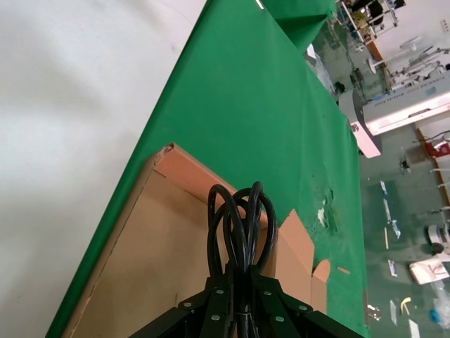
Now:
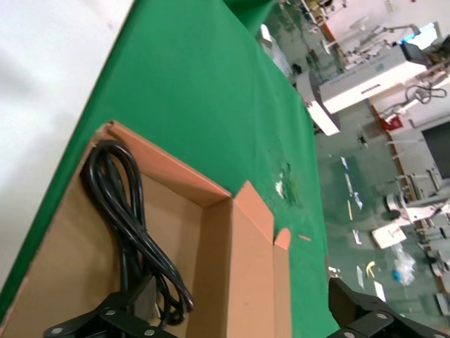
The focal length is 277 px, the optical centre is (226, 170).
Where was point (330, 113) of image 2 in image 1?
[373, 134]
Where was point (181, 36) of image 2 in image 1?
[236, 58]
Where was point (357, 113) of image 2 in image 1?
[400, 136]
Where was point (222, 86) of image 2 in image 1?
[272, 108]
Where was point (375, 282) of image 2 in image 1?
[410, 321]
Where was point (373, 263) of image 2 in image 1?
[409, 298]
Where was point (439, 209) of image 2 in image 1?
out of view
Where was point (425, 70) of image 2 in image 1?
out of view
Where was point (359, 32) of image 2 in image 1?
[410, 52]
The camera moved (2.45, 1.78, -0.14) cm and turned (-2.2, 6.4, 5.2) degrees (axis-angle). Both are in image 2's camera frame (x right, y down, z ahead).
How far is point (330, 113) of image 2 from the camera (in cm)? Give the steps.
Same point in image 1: (373, 134)
Lens distortion: small
With the camera's turn undone = (373, 134) rotated by (2.2, -6.4, -5.2) degrees = (332, 114)
Disparity in x = 332 − 330 = 2 px, too small to triangulate
Depth by eye ≈ 301.7 cm
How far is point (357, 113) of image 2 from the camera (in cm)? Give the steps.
Same point in image 1: (400, 136)
Lens distortion: small
With the camera's turn undone = (400, 136) rotated by (2.2, -6.4, -5.2) degrees = (357, 114)
Disparity in y = 114 − 113 = 1 px, too small to triangulate
Depth by eye ≈ 603.3 cm
